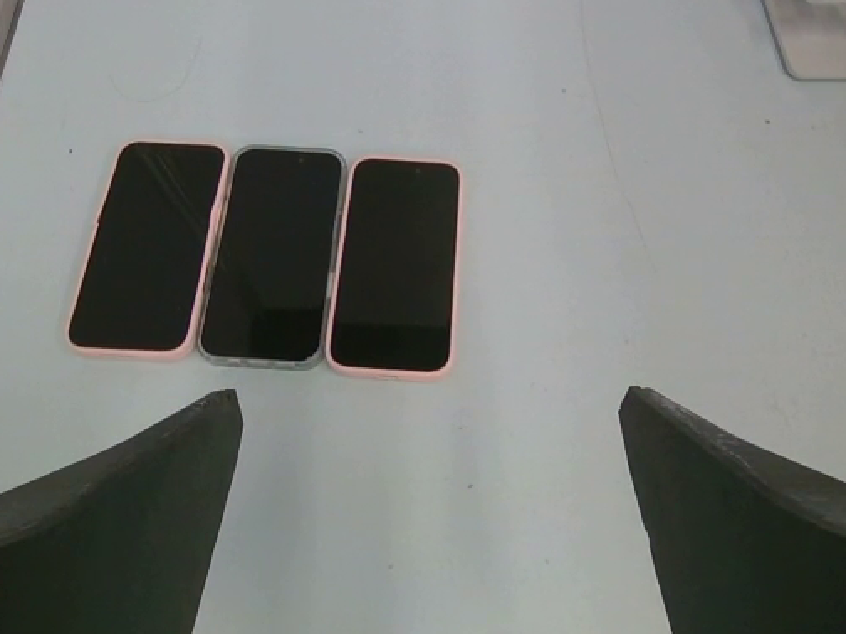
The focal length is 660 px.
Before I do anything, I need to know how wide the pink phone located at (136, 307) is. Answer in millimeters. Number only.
74
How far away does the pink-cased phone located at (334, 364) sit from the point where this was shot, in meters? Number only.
0.376
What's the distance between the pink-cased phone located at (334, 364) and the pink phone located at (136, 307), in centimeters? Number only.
12.2
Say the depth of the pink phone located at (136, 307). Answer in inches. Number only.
15.1
